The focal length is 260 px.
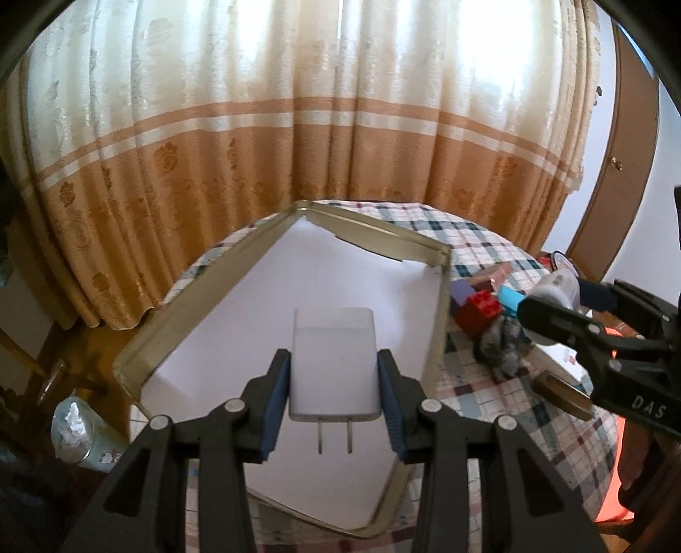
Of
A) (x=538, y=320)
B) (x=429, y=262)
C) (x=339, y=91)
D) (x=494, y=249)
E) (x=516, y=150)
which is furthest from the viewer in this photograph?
(x=516, y=150)

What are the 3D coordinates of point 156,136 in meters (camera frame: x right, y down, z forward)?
(-0.404, -0.353, 0.415)

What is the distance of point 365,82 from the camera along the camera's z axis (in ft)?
1.321

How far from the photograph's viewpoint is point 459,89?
413mm

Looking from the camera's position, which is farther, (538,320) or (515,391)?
(515,391)

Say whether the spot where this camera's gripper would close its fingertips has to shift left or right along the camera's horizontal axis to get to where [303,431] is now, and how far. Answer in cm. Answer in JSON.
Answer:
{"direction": "left", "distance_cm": 2.0}

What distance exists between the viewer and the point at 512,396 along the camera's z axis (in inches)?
7.49

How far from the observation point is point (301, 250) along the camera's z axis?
0.972 ft

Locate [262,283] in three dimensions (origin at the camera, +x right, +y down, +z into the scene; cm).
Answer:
(-7.1, -0.7, 25.6)

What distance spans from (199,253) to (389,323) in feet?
2.197

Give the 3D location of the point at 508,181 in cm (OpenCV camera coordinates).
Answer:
(56.4, -35.1, 64.3)

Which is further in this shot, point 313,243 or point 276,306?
point 313,243

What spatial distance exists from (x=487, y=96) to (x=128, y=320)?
1404 mm

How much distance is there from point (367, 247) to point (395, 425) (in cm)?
26.2

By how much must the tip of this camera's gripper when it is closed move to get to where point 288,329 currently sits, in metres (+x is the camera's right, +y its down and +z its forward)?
(-0.038, -0.001, 0.092)

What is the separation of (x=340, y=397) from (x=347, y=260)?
218mm

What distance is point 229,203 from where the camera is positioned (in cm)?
54.2

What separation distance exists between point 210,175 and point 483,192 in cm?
77.7

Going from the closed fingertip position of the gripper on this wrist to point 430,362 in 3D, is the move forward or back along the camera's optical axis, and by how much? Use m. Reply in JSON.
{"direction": "forward", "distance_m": 0.056}

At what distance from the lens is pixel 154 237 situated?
59.7 cm

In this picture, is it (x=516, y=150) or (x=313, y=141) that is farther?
(x=516, y=150)

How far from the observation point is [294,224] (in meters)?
0.320

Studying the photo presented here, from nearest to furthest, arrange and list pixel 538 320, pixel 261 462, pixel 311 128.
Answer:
pixel 261 462 → pixel 538 320 → pixel 311 128

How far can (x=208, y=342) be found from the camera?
0.200 metres

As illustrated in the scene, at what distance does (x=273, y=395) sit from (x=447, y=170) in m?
0.661

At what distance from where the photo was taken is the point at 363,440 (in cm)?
15.7

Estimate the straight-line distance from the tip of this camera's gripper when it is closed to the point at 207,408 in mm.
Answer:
107
